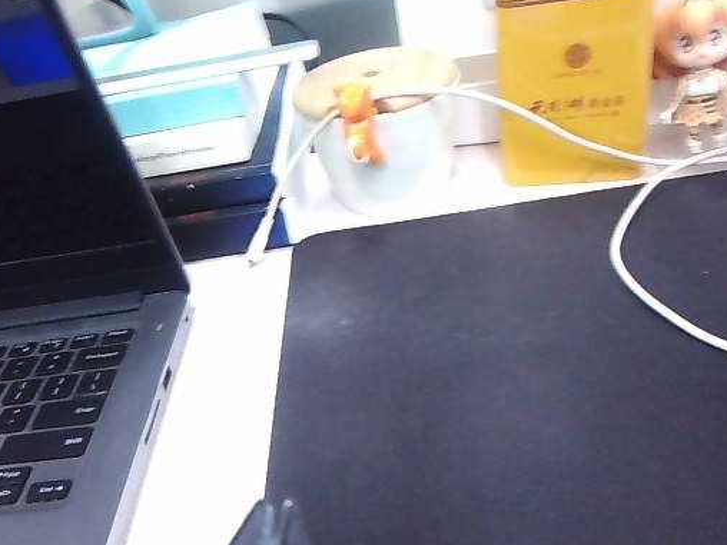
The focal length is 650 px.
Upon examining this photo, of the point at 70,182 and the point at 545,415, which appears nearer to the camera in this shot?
the point at 545,415

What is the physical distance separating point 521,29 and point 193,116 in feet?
0.673

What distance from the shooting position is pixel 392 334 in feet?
1.073

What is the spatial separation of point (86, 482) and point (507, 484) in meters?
0.168

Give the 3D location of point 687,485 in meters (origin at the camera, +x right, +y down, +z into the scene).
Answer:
(0.115, 0.076, 0.238)

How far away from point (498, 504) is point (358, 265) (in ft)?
0.562

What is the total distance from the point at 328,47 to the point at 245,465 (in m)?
0.453

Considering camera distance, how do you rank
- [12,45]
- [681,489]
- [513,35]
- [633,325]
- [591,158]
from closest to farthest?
1. [681,489]
2. [12,45]
3. [633,325]
4. [513,35]
5. [591,158]

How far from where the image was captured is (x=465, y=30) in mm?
431

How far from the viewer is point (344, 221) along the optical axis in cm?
42.4

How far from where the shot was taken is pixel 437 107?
15.12 inches

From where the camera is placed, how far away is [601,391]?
0.911 ft

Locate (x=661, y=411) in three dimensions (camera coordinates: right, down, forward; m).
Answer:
(0.118, 0.055, 0.265)

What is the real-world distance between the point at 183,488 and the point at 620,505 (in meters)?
0.169

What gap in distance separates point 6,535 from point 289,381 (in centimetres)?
12.9

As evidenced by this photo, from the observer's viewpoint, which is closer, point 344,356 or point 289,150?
point 344,356

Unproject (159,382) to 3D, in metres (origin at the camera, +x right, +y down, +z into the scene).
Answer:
(-0.097, 0.052, 0.309)

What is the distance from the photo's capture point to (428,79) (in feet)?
1.278

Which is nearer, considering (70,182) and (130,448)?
(130,448)

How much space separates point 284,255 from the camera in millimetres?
404

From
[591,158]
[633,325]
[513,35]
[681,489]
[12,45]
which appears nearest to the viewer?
[681,489]

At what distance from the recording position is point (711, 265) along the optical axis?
13.02 inches

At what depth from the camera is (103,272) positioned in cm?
35.6
